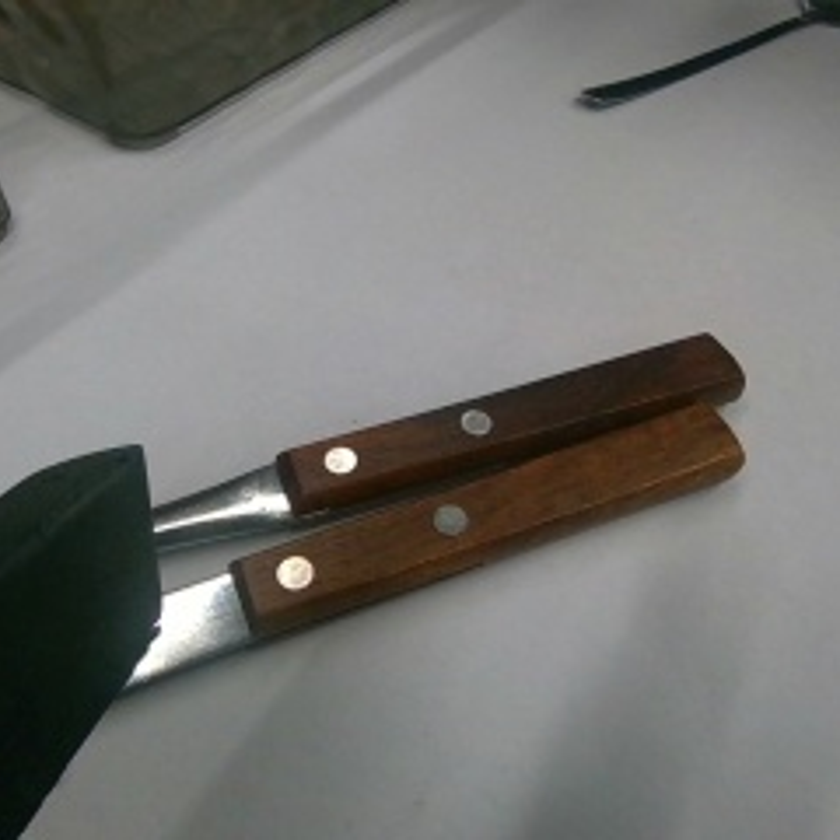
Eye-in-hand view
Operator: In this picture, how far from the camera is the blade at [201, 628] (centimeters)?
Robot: 12.2 cm
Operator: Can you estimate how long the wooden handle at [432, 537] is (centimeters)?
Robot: 9.8 cm
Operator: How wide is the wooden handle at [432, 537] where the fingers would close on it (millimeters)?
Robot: 14 mm
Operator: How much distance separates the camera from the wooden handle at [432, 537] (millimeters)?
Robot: 132 mm
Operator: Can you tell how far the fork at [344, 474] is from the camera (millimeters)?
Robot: 136 mm
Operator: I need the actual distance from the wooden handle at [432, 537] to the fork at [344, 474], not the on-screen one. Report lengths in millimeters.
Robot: 20 mm
